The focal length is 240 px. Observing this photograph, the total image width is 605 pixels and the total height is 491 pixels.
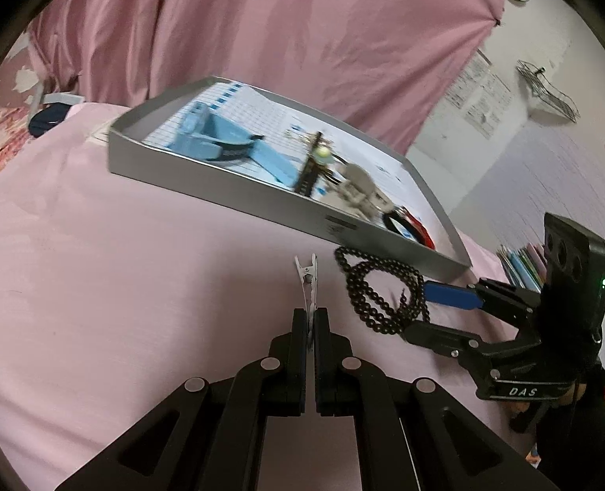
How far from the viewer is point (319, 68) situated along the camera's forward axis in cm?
56.2

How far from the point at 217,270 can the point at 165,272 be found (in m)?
0.030

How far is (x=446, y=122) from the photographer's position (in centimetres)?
73.6

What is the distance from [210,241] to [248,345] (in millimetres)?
67

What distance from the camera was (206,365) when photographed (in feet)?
0.306

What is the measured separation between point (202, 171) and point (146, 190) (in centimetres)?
4.7

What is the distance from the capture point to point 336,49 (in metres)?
0.514

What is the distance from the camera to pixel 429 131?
77.6cm

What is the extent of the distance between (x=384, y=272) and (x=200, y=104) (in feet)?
0.686

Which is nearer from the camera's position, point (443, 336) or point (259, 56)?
point (443, 336)

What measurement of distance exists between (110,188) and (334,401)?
183mm

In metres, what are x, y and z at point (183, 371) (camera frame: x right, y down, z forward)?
(-0.053, 0.055, 0.087)

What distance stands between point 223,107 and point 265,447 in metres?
0.315

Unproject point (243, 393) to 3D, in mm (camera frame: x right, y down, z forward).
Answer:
(-18, 44, 61)

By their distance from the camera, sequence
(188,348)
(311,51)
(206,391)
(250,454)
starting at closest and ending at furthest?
(250,454), (206,391), (188,348), (311,51)

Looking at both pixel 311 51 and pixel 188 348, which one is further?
pixel 311 51

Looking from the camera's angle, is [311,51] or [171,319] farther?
[311,51]

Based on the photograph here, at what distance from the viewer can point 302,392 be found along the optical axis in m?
0.067

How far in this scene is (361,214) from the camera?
0.666 feet

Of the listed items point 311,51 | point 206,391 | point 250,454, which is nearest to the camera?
point 250,454

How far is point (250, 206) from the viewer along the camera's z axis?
6.35 inches

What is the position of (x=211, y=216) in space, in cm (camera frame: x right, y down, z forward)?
(-6.1, -1.9, 15.2)

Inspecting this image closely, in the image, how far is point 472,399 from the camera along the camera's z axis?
136mm
